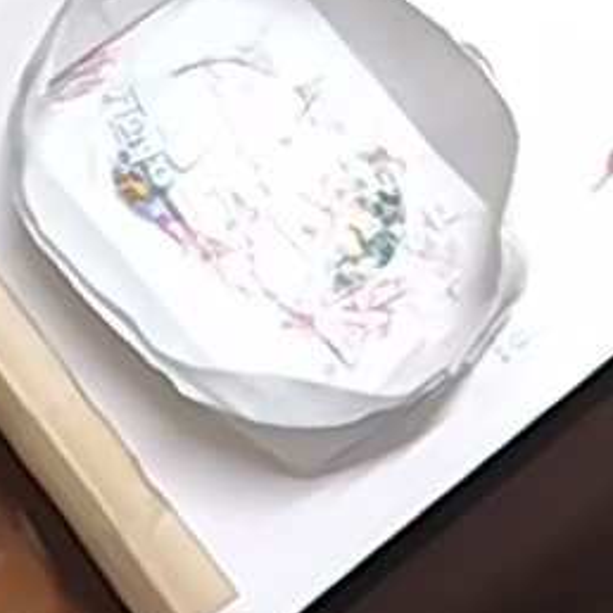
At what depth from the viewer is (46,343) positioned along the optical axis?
574 mm

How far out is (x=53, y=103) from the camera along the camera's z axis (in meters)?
0.592

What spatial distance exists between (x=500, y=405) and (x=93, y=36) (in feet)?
0.663

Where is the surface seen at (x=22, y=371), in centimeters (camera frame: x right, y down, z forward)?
(-10.5, 2.4, 57.3)

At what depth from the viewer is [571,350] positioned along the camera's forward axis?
57.2 centimetres

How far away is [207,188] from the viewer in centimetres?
58.1

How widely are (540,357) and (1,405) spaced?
0.200 meters

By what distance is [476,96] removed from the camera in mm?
556

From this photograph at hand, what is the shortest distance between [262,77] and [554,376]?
0.158m

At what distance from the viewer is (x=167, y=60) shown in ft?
1.944

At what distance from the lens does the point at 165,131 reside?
1.920 feet

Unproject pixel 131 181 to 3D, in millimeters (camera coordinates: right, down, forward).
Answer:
(-66, -47, 582)

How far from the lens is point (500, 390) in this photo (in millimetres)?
568

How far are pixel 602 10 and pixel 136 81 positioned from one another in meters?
0.193

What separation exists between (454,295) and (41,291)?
6.06 inches

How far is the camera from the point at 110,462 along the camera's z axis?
0.566 meters

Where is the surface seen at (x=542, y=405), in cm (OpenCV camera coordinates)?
(8.5, 3.5, 56.7)
